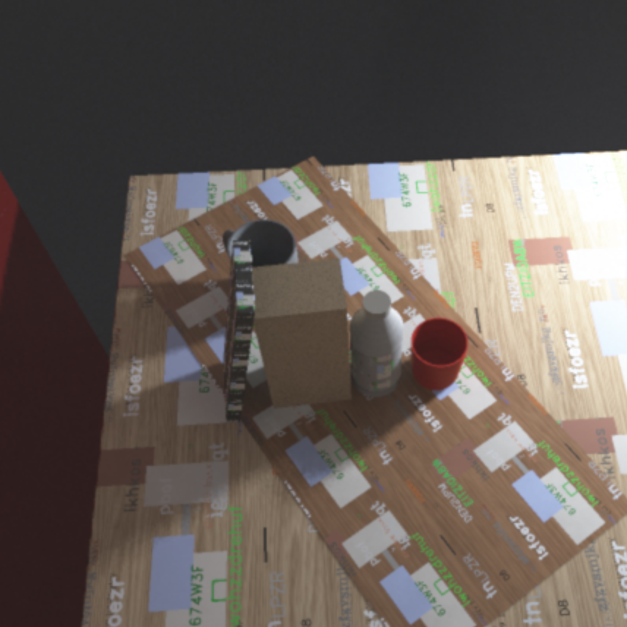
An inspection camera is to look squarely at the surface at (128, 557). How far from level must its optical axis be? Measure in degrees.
~90°
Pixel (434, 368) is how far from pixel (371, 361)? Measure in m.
~0.08 m
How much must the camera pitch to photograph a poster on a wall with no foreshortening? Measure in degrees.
~57°
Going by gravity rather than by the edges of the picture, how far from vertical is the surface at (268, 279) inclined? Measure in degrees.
~90°
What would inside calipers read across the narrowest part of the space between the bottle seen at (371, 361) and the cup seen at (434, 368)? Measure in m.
~0.01 m
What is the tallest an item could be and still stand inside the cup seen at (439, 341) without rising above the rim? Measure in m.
~0.07 m
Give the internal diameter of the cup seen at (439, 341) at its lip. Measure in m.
~0.06 m
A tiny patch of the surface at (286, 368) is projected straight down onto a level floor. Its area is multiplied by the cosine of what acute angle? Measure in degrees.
~90°
